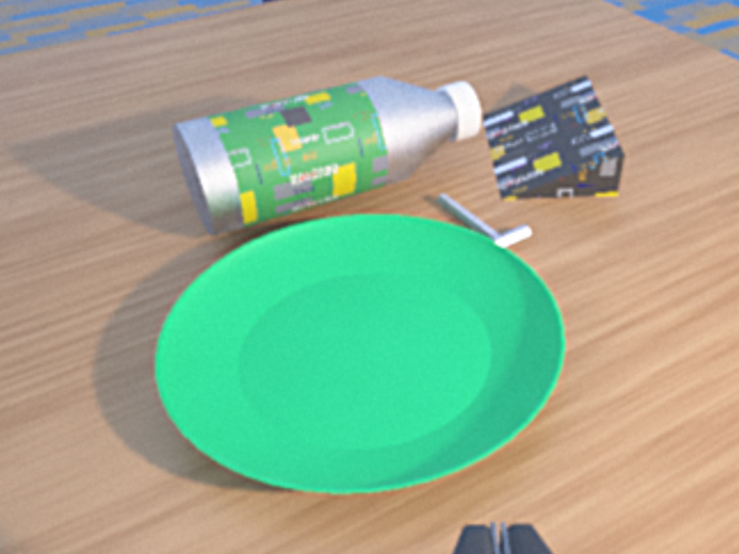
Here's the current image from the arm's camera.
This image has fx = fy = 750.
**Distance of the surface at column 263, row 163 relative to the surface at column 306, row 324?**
Approx. 8.4cm.

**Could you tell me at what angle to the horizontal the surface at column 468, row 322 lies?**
Approx. 1 degree.

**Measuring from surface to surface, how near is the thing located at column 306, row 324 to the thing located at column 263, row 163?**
Approx. 1.6cm.

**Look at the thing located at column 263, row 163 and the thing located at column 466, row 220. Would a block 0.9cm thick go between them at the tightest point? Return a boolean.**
True

